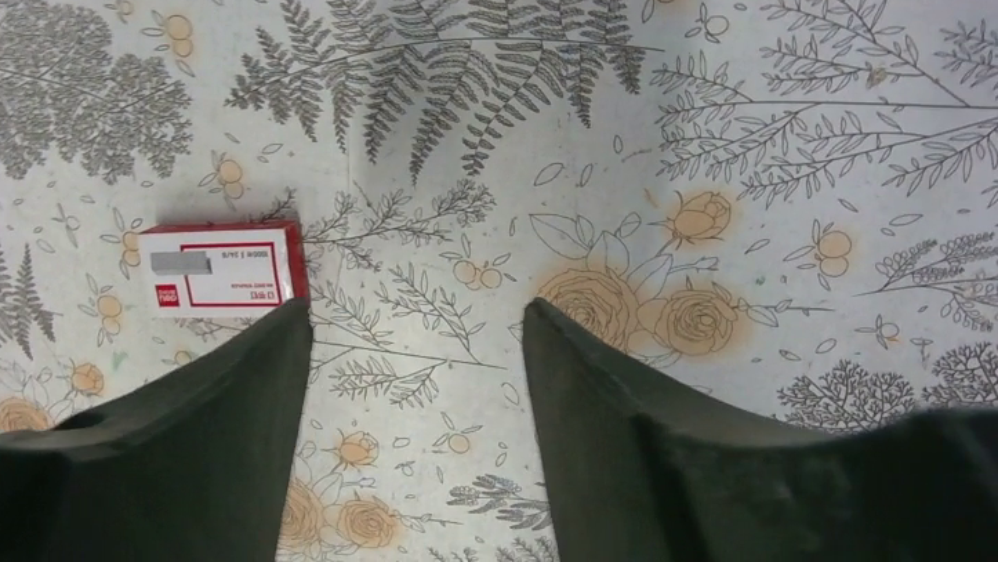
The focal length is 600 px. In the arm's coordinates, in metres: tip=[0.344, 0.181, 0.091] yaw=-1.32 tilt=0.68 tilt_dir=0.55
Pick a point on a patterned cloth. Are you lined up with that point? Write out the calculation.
Patterned cloth: at (625, 107)
Where the gripper would land if lowered straight down: (469, 234)
Offset right in the image ~ 0.055 m
Offset up in the image ~ 0.049 m
Image right, in the arm's axes = (cos(yaw), sin(yaw)) = (cos(-1.32), sin(-1.32)) = (0.248, -0.969)
Image up, in the arm's axes = (-sin(yaw), cos(yaw)) = (0.969, 0.248)
Move = offset right * image right + offset up * image up = 0.055 * (0.248, -0.969) + 0.049 * (0.969, 0.248) = (0.061, -0.041) m
New position = tip + move = (0.344, 0.181) + (0.061, -0.041) = (0.405, 0.140) m
Distance to move = sqrt(0.061**2 + (-0.041)**2) = 0.073 m
Lined up (within 0.02 m)? 0.073 >= 0.02, so no
